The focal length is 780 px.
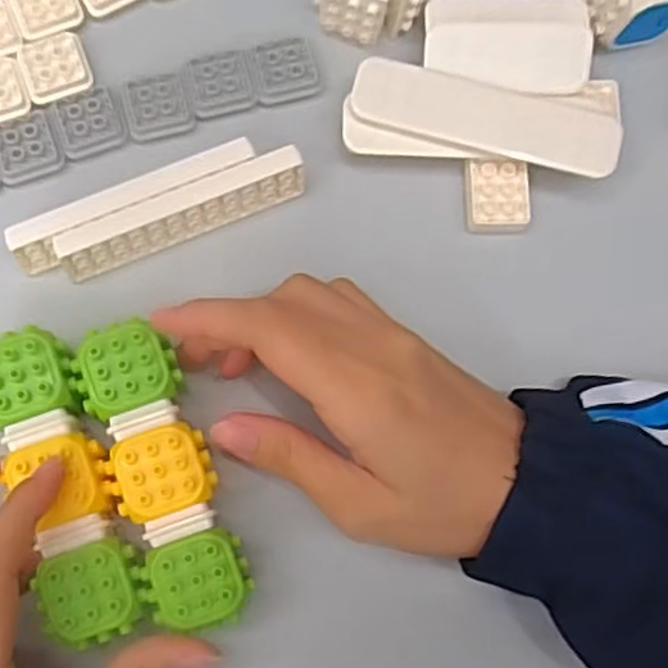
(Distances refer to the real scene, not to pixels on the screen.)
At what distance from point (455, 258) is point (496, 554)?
0.13 m

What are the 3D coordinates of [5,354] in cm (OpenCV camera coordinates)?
(-12.0, 0.8, 27.0)

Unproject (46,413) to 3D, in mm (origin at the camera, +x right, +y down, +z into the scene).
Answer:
(-106, 30, 271)

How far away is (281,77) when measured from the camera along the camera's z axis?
0.34 metres

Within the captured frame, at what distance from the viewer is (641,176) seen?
13.94 inches

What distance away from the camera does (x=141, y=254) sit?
0.31 m

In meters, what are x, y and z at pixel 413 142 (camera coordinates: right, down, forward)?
(0.029, -0.075, 0.329)

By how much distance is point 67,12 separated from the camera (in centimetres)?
33.6

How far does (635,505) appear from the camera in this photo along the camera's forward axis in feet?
0.84

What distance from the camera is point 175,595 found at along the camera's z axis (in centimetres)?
25.4

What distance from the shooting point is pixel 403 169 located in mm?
345

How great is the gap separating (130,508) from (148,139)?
0.16m

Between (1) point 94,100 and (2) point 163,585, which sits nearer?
(2) point 163,585

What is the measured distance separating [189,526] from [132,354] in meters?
0.07

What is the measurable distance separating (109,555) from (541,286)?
0.21 meters

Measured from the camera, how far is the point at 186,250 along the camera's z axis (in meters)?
0.32

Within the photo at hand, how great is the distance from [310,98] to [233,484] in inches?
6.51

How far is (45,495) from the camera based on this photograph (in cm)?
24.5

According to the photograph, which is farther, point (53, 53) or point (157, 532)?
point (53, 53)

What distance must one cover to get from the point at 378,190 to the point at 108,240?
117mm
